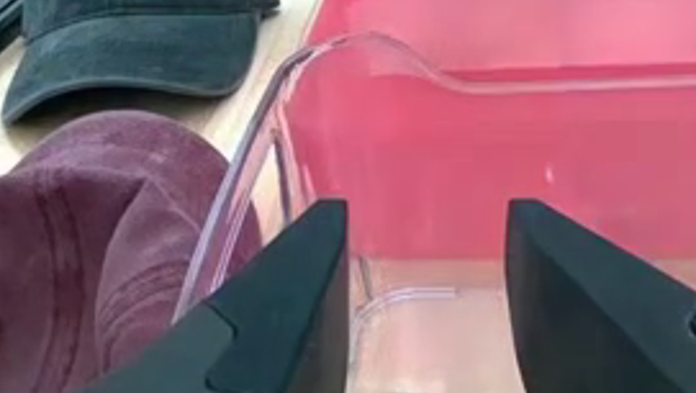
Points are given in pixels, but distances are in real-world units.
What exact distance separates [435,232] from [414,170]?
0.03m

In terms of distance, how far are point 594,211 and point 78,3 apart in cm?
36.6

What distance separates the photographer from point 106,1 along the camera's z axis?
20.92 inches

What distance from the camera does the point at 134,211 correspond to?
31.6cm

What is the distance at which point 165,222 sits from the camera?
30.8 centimetres

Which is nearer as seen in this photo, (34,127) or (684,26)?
(684,26)

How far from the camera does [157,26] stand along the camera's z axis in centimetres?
51.2

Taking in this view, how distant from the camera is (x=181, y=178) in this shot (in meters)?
0.35

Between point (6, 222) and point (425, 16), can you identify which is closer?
point (6, 222)

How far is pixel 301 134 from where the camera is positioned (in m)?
0.32

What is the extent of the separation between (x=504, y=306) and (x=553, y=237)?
9.51 inches

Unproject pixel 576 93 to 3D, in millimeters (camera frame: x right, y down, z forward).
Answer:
(83, -38, 300)

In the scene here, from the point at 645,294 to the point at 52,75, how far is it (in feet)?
1.49

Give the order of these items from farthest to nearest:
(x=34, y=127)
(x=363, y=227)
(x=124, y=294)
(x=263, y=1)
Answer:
(x=263, y=1) > (x=34, y=127) > (x=363, y=227) > (x=124, y=294)

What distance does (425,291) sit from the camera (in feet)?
1.11

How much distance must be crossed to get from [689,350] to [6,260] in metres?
0.29

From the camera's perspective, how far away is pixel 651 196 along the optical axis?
0.32 metres

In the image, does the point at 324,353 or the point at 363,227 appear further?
the point at 363,227

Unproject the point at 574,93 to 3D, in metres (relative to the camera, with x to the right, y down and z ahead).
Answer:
(0.082, -0.038, 0.300)

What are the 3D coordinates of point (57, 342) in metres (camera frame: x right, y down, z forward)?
(-0.105, 0.052, 0.309)

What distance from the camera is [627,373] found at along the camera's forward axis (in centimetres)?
6.9

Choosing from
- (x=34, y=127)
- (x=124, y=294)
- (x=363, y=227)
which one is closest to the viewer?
(x=124, y=294)

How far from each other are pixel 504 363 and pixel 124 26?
328mm
